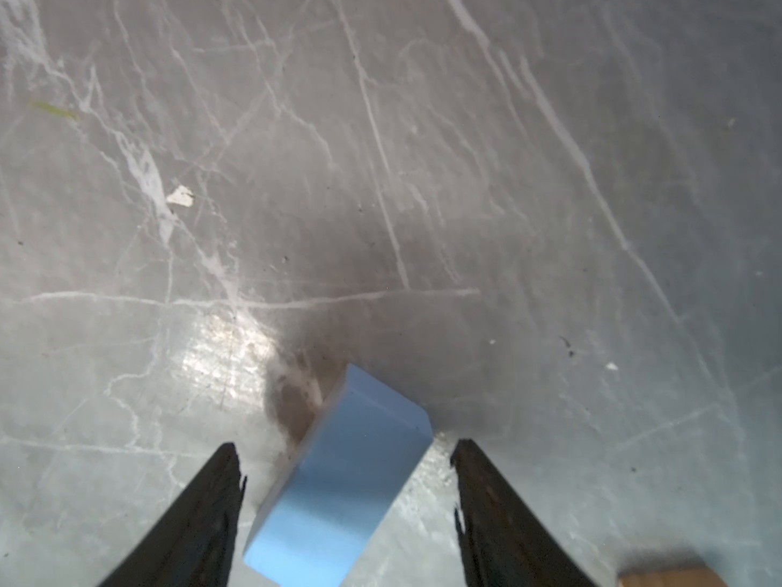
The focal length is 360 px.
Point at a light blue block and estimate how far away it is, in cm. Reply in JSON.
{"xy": [362, 449], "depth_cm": 9.9}
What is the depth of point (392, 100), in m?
0.100
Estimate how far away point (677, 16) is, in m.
0.094
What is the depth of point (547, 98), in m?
0.097
